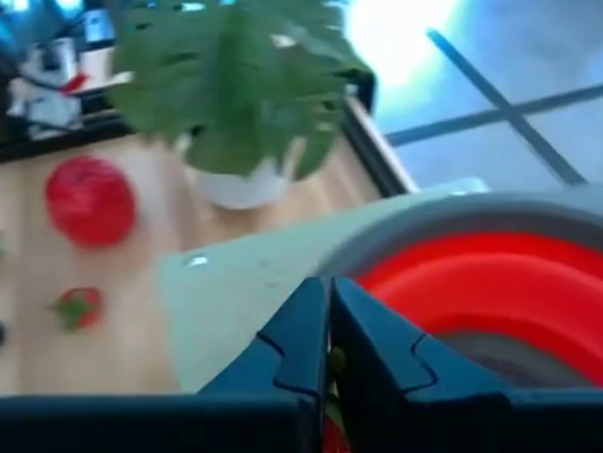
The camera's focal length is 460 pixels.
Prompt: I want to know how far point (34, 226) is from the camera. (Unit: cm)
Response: 44.7 cm.

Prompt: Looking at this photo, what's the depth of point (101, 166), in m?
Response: 0.410 m.

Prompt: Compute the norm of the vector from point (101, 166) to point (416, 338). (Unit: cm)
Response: 39.6 cm.

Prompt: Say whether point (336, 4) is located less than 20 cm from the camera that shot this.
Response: No.

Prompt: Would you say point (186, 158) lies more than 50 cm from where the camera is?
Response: No.

